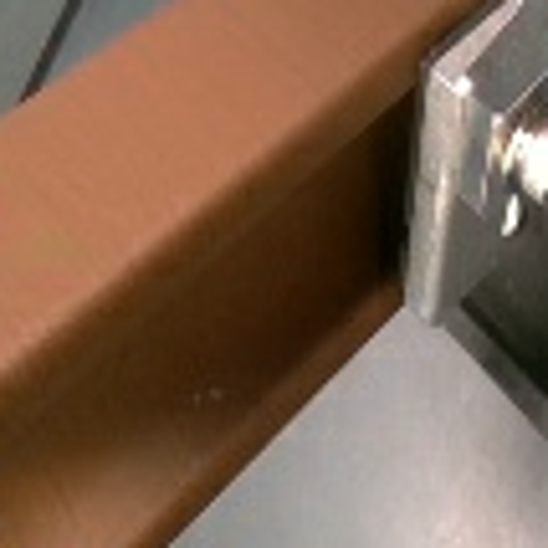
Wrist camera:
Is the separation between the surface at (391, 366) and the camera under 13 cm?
nope
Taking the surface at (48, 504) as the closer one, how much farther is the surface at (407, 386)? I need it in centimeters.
roughly 18.3 cm
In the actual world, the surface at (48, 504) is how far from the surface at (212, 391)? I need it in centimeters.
roughly 2.9 cm
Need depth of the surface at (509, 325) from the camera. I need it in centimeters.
roughly 27.1 cm
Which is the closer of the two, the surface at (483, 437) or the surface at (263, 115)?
the surface at (263, 115)
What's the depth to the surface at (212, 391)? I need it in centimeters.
roughly 12.8 cm
